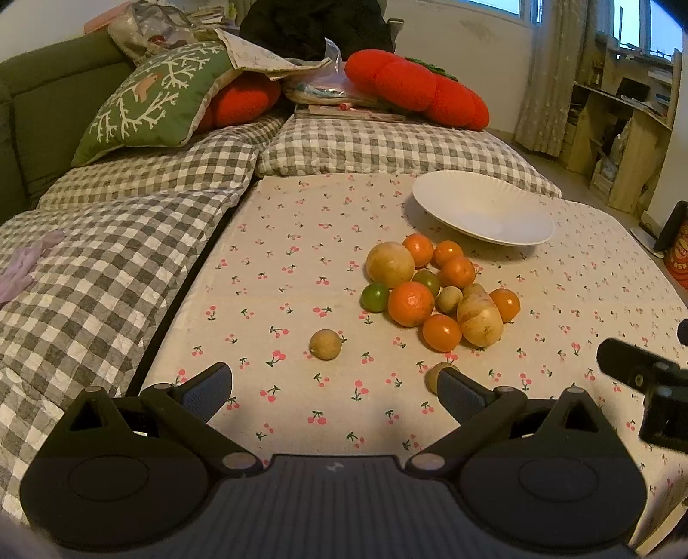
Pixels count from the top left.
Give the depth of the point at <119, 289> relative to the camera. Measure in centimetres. 25.4 centimetres.
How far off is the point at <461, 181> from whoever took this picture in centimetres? 45.8 centimetres.
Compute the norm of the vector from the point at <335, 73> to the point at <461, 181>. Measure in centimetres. 46.2 centimetres.
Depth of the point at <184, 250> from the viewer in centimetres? 32.6 centimetres.
